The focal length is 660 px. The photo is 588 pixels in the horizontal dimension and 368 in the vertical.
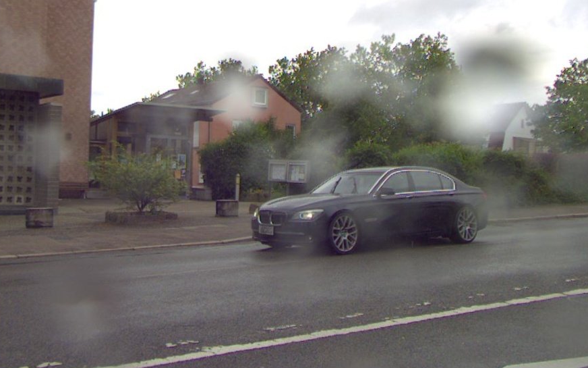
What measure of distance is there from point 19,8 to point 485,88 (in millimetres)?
36464

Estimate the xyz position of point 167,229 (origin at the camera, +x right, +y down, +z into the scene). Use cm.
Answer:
(-263, 91, 1360)

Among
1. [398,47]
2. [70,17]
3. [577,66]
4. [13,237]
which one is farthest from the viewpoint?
[398,47]

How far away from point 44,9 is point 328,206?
63.5ft

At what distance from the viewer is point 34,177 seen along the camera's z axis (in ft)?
64.5

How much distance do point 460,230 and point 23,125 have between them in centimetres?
1310

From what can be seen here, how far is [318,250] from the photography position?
456 inches

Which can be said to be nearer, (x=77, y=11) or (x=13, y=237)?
(x=13, y=237)

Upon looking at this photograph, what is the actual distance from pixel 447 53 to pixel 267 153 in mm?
41865

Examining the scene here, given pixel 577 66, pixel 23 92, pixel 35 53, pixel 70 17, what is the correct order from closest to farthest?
1. pixel 23 92
2. pixel 35 53
3. pixel 70 17
4. pixel 577 66

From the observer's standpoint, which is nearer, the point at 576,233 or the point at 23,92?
the point at 576,233

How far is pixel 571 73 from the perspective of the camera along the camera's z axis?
5853 cm

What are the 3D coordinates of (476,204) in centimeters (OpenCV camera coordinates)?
(348, 36, 1372)

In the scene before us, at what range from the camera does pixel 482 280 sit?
8.33 meters

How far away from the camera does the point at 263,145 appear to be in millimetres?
29836

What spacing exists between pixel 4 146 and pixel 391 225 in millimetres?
12720

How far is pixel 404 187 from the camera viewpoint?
12.5 meters

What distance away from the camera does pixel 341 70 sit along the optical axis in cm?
5140

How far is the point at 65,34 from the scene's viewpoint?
26658mm

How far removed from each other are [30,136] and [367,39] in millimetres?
53381

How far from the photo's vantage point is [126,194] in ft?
51.4

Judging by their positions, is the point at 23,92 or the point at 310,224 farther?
the point at 23,92

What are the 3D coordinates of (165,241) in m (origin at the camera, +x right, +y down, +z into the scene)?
(-2.47, 1.05, 12.51)
